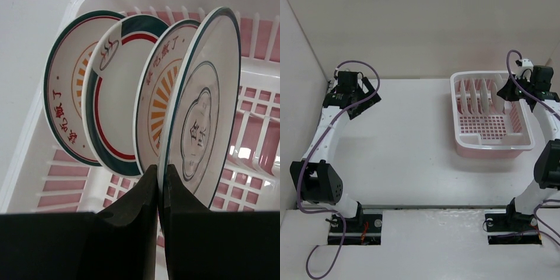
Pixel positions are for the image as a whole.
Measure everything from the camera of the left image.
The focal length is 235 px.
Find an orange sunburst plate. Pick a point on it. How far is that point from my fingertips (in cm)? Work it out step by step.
Where the fingertips would meet: pixel (163, 169), depth ~ 14.9 cm
Orange sunburst plate: pixel (158, 109), depth ~ 22.6 cm
Ahead = object depth - fingertip depth = 22.6 - 14.9 = 7.7 cm
Right of the fingertips ~ -0.7 cm
Down from the fingertips ~ -4.8 cm
Total distance = sqrt(ahead**2 + right**2 + down**2) = sqrt(7.7**2 + (-0.7)**2 + (-4.8)**2) = 9.1 cm
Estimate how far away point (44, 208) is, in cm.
29.0
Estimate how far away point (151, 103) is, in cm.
21.3
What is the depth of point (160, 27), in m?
0.26
